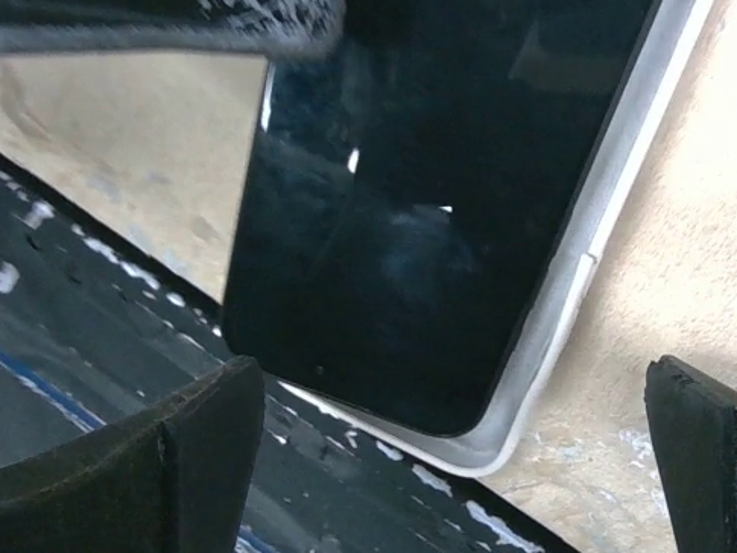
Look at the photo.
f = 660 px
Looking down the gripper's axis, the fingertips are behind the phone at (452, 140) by 3.3 centimeters.
